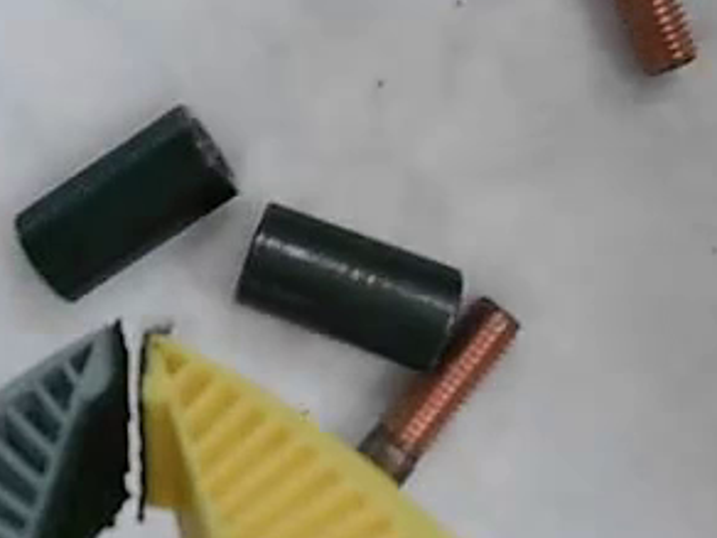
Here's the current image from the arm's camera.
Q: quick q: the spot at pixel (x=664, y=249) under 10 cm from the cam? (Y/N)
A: N
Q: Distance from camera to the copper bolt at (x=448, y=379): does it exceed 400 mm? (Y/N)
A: N
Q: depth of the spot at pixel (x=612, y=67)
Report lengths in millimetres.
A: About 194 mm
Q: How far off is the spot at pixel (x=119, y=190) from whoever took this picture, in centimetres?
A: About 17.8 cm
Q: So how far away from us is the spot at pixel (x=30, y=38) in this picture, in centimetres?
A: About 19.0 cm
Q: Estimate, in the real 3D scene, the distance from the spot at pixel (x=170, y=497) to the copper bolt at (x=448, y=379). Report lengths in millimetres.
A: About 80 mm
